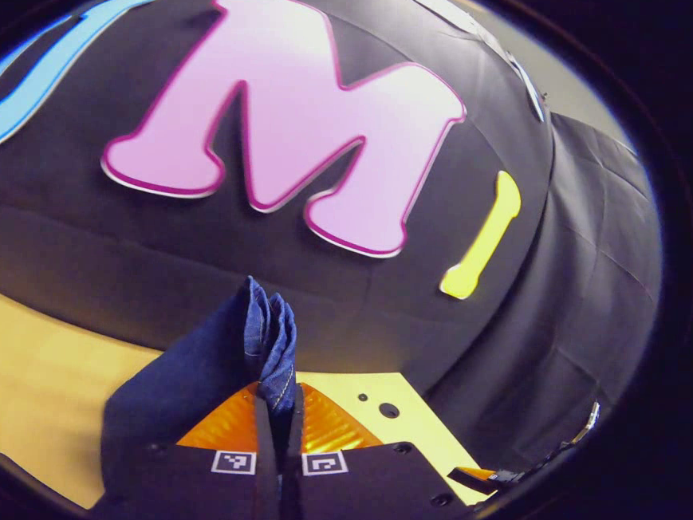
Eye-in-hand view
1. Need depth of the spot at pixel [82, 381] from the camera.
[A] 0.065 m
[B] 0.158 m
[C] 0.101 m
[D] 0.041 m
[B]
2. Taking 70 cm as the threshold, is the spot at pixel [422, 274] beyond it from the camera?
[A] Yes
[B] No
[B]
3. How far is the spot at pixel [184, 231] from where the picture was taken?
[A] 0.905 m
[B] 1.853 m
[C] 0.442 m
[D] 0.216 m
[D]
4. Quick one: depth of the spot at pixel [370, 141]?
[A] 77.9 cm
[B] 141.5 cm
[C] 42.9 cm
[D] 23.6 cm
[D]
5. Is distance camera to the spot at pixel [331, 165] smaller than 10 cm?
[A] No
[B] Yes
[A]
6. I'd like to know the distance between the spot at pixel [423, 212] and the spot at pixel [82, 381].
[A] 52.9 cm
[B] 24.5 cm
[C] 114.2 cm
[A]
